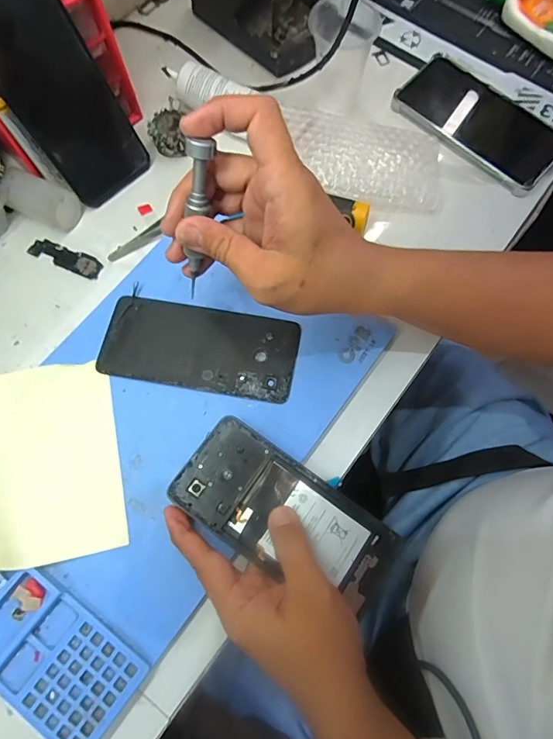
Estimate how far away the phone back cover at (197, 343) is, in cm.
37.7
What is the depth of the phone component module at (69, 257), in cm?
41.3
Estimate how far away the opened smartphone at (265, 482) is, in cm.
32.7
